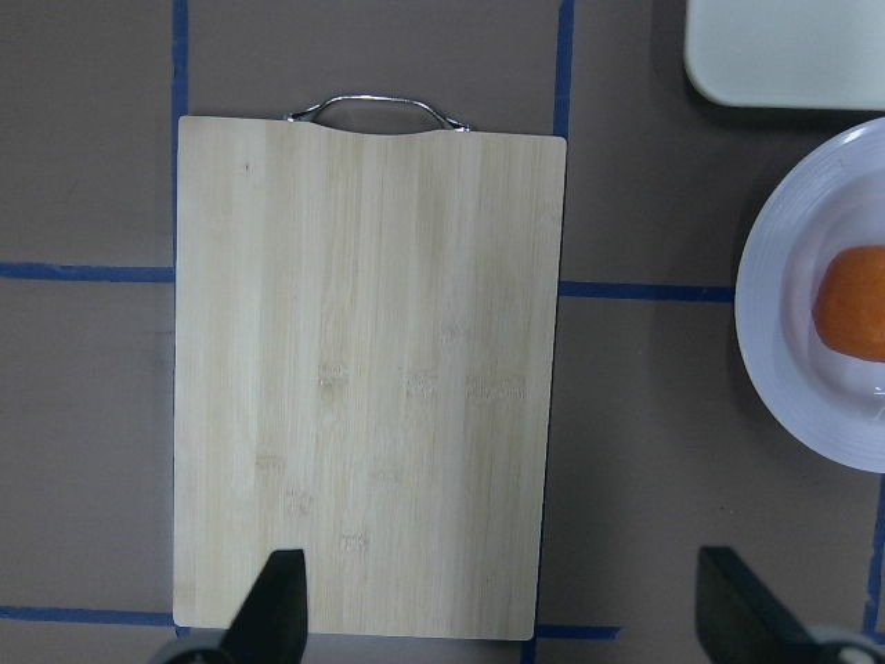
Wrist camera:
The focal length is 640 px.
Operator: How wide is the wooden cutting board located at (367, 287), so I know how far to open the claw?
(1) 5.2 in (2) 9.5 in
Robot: 2
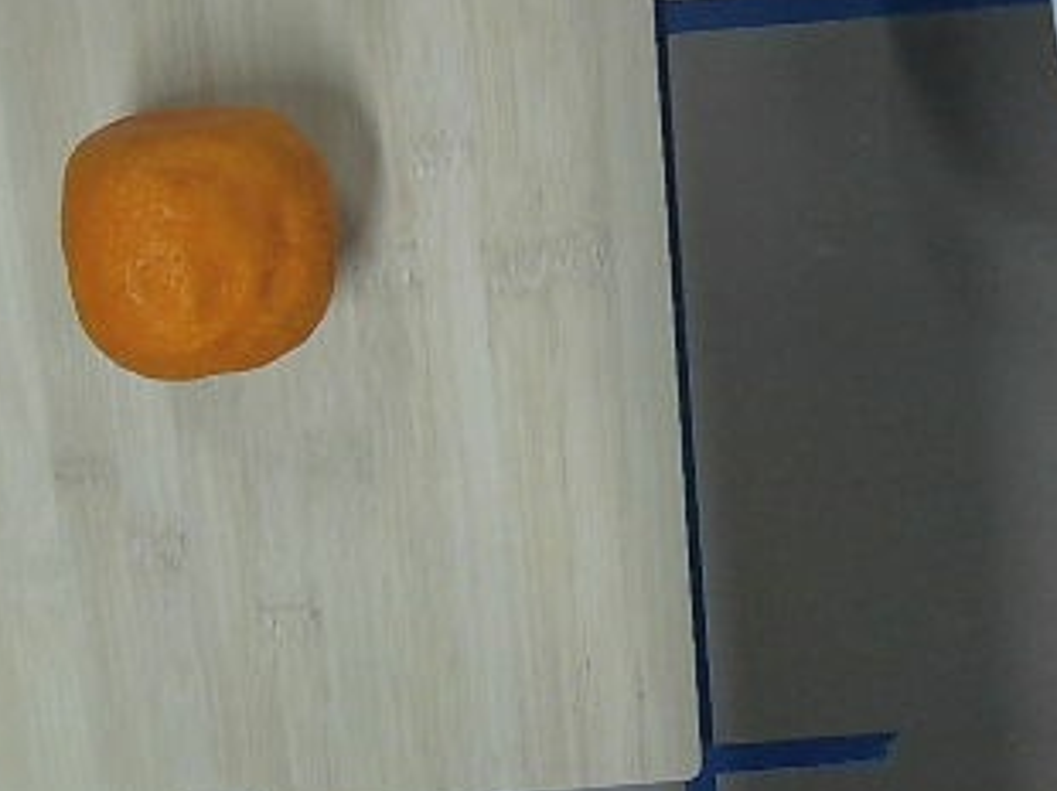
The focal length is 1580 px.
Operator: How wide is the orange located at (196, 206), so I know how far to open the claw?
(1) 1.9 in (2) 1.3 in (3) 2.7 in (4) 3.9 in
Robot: 3
